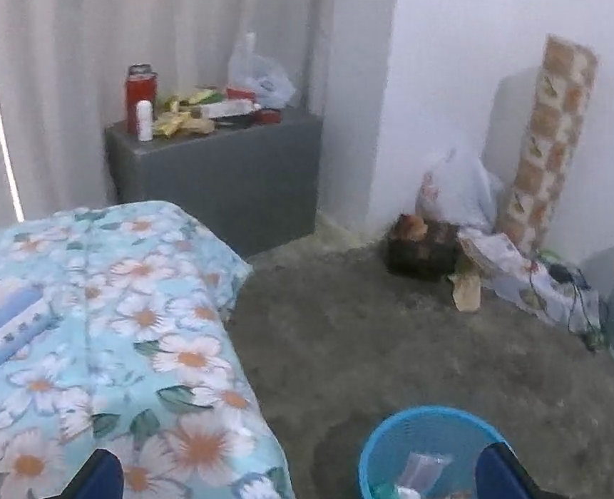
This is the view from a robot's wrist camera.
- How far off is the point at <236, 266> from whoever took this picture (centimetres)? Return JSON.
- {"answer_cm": 71.3}
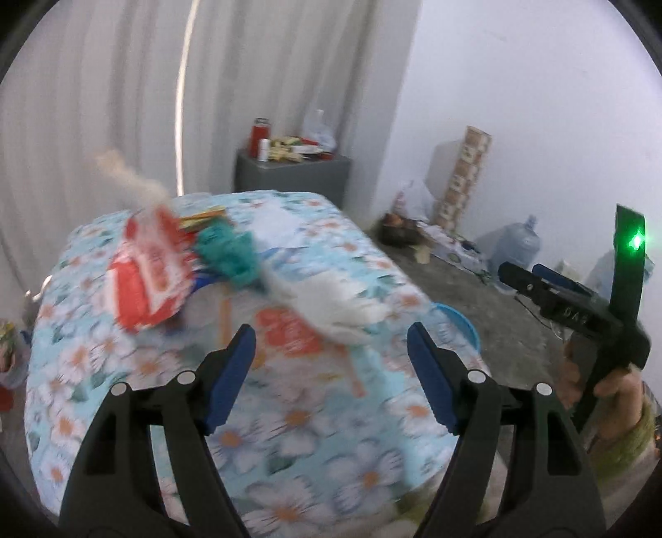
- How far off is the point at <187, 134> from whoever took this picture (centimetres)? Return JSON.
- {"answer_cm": 86.9}
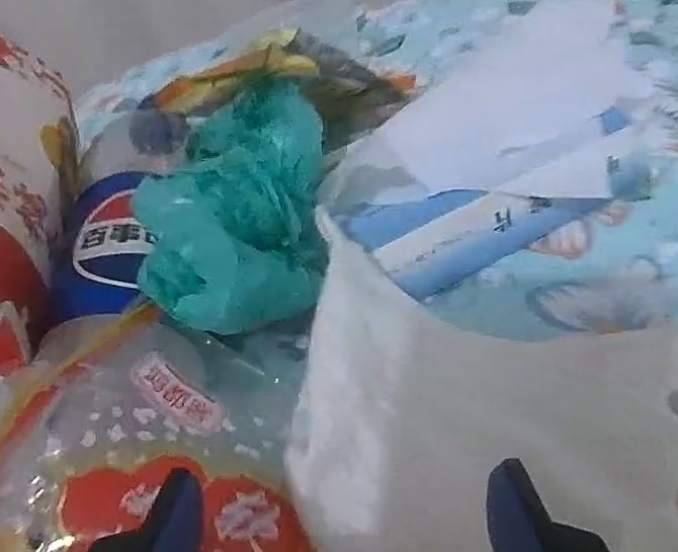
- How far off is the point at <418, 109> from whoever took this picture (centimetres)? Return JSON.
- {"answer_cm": 26.5}
